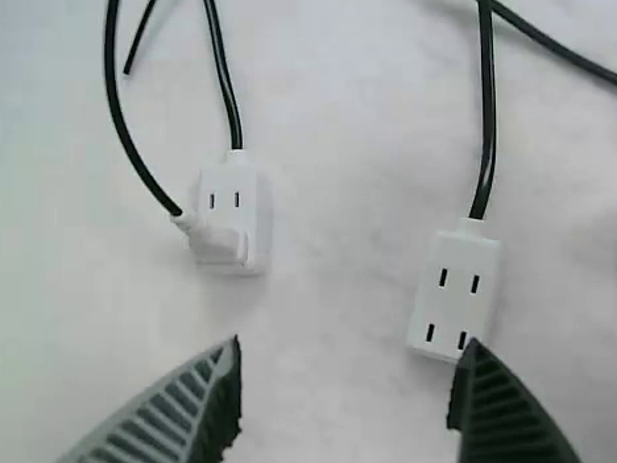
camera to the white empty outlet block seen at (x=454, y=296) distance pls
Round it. About 24 cm from the camera.
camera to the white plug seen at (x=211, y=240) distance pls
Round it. About 26 cm from the camera.
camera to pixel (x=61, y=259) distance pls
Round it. About 30 cm from the camera.
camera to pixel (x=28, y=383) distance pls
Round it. About 30 cm from the camera.
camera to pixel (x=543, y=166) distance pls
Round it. About 23 cm from the camera.
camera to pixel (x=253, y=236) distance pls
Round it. About 26 cm from the camera.
